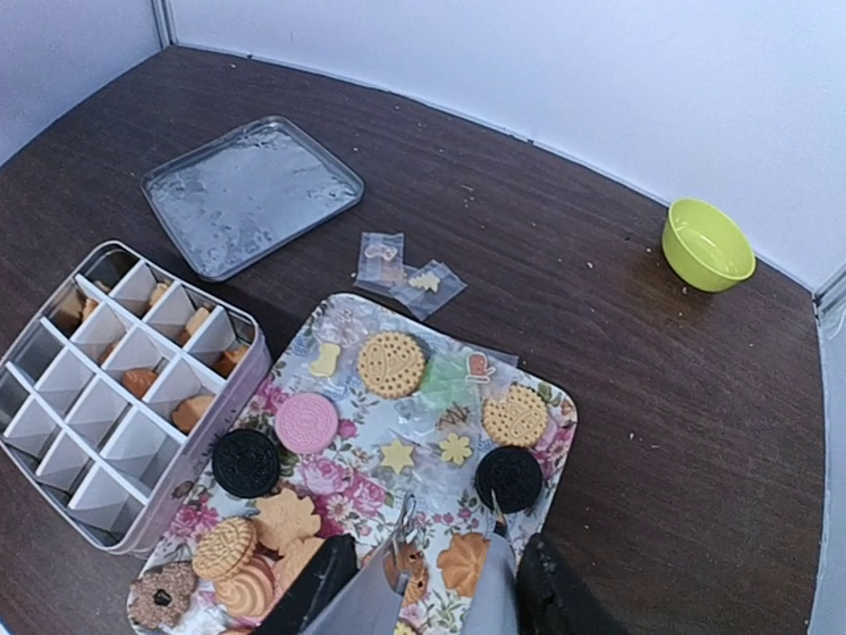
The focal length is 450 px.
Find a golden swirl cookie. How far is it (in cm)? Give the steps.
Position in the image: (391, 363)
Endpoints: (362, 349), (421, 379)
Size in the image = sqrt((421 - 362)^2 + (379 - 349)^2) = 66 px
Physical size ≈ 4.7 cm
Depth = focal length * physical size / size in the image = 450 * 4.7 / 66 = 32.0 cm
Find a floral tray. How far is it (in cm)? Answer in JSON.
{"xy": [357, 496], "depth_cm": 27.4}
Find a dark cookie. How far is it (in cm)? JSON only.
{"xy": [245, 457], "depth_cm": 26.0}
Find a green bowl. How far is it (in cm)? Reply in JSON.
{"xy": [706, 248], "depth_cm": 43.9}
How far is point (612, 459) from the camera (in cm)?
31.1
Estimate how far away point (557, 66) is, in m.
0.457
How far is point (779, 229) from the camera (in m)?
0.456
